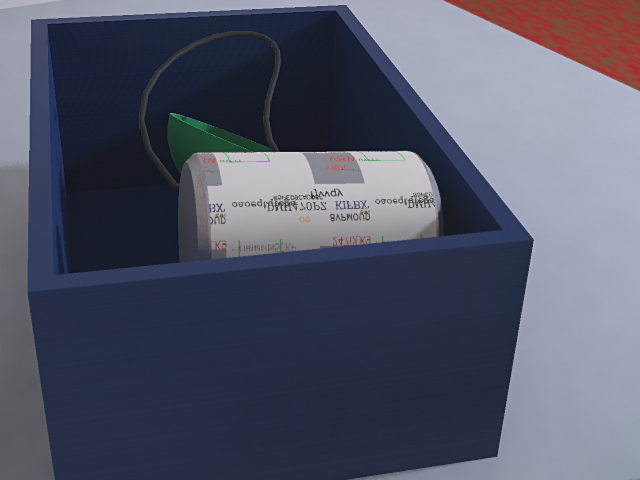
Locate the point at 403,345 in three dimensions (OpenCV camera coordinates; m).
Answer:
(0.035, 0.044, 0.421)

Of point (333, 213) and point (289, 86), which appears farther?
point (289, 86)

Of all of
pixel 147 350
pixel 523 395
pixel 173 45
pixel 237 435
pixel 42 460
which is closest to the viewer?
pixel 147 350

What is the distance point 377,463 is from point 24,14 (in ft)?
2.255

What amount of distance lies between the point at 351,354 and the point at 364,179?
0.078 m

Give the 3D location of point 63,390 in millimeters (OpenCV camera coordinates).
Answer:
(-101, 59, 391)

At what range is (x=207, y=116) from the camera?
26.09 inches

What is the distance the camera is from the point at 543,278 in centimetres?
60.2

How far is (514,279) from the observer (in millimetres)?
416

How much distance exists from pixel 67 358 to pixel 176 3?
696mm

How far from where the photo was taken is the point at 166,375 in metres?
0.399

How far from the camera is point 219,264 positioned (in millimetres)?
384

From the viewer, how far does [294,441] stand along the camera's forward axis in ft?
1.426

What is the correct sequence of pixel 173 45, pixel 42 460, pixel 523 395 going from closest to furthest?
1. pixel 42 460
2. pixel 523 395
3. pixel 173 45

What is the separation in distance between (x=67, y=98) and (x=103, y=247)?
0.332 ft

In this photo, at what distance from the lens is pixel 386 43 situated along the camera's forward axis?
937mm

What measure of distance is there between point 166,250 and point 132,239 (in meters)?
0.025

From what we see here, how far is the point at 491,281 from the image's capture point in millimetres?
414

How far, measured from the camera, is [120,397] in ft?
1.311

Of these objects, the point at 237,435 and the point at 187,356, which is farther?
the point at 237,435

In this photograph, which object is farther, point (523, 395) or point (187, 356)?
point (523, 395)

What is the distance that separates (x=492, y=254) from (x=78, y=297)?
16.5cm

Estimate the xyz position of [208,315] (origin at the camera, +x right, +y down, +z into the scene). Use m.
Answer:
(-0.043, 0.029, 0.389)
